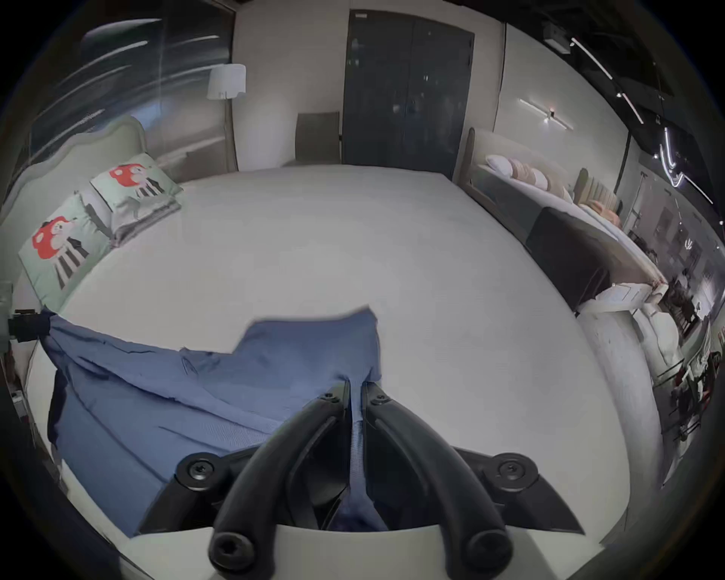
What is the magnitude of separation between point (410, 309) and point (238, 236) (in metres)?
0.402

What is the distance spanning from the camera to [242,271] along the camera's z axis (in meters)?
0.344

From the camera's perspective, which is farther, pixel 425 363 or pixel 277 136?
pixel 277 136

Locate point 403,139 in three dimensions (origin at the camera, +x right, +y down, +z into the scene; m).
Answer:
(0.481, -1.789, 2.098)

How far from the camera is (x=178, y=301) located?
28.1 centimetres

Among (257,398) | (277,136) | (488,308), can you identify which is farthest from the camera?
(277,136)

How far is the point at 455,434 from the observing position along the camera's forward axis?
0.183 m

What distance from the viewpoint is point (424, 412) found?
20.2 cm

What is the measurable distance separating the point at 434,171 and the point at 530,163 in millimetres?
1353

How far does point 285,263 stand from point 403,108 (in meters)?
2.563

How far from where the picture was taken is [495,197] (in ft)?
5.606

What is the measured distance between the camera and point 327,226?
0.473m

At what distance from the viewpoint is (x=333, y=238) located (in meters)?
0.436

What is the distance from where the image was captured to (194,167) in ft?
4.535

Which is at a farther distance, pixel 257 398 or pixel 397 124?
pixel 397 124

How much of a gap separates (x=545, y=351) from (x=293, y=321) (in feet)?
1.285

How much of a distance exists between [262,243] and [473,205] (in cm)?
72.6

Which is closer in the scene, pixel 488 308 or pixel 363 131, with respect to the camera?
pixel 488 308

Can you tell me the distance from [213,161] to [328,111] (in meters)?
1.363

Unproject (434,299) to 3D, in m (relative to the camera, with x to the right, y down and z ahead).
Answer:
(0.113, 0.013, 0.326)

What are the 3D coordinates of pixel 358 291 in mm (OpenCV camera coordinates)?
(-6, 0, 328)

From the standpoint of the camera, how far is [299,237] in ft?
1.417

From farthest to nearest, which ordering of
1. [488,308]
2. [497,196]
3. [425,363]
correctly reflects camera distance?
1. [497,196]
2. [488,308]
3. [425,363]
